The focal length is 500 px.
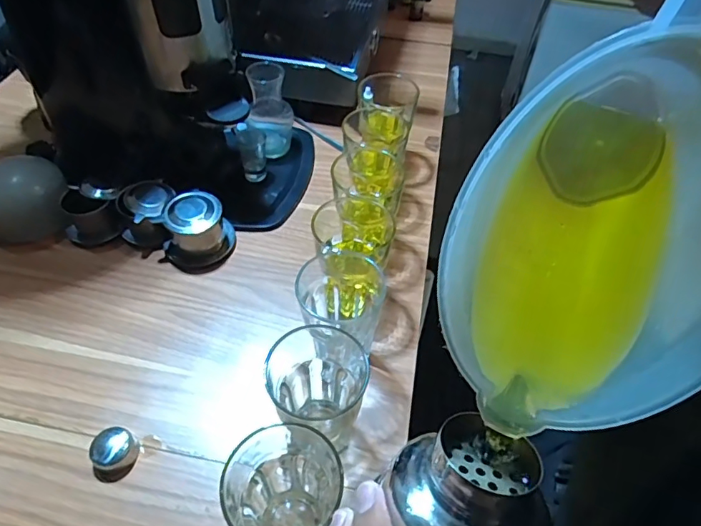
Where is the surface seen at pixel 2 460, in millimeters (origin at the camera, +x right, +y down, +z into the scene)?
(-340, 193, 484)

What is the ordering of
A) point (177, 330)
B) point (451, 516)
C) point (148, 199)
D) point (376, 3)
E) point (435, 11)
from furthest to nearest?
point (435, 11), point (376, 3), point (148, 199), point (177, 330), point (451, 516)

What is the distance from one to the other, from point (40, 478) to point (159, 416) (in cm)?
11.6

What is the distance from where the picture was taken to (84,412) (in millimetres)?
519

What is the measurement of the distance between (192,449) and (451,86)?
35.24 inches

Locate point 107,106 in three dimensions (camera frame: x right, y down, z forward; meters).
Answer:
(-0.330, -0.213, 0.672)

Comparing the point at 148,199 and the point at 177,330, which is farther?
the point at 148,199

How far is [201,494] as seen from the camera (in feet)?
1.544

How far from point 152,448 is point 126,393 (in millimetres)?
72

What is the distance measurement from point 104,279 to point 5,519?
0.278 m

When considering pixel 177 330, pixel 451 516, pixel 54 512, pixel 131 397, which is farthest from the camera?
pixel 177 330

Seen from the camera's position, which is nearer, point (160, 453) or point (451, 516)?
point (451, 516)

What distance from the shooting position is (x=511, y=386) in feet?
0.668

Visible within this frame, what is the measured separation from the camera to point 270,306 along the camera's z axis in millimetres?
610

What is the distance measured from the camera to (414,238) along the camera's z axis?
0.694m

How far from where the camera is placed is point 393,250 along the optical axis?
675mm

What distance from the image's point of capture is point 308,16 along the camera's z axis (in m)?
0.820

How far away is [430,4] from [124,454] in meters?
1.126

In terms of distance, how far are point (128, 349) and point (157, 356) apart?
0.037 metres

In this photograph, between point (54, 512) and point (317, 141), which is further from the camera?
point (317, 141)

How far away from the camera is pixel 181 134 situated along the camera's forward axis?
27.69 inches

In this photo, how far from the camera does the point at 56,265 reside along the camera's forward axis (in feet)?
2.112

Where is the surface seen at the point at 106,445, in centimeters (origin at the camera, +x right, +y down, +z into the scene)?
(-23.8, 17.8, 48.3)
